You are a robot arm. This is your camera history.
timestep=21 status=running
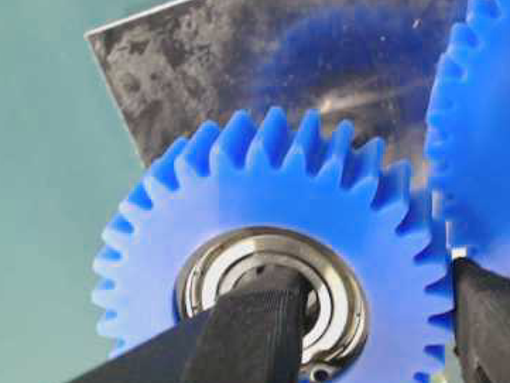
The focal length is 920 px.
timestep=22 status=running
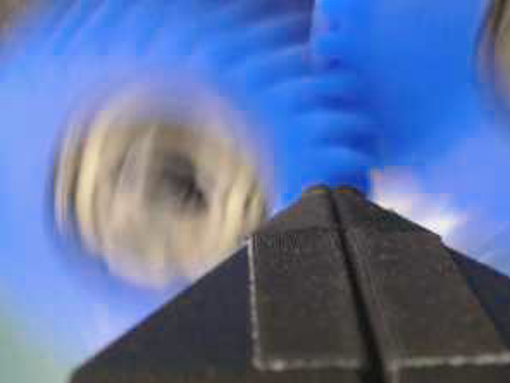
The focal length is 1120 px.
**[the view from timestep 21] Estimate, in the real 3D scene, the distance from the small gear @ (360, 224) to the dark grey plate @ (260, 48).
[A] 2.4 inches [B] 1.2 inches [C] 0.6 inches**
A

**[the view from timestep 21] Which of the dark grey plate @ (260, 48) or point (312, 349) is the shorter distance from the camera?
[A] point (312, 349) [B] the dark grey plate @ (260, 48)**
A

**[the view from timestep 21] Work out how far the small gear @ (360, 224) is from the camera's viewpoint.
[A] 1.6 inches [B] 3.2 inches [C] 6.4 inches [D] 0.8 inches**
C

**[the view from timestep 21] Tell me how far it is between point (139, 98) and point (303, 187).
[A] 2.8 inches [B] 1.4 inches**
A

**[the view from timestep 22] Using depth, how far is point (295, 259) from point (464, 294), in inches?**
0.8 inches

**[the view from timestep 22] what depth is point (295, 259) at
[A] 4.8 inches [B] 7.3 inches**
A

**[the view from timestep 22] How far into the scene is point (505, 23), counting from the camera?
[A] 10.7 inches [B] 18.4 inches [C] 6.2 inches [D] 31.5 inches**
C

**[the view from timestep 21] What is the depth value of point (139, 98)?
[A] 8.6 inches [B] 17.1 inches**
A

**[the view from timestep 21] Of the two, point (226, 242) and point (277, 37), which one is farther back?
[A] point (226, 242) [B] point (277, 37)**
B

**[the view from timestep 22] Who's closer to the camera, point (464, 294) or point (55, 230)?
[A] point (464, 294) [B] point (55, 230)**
A

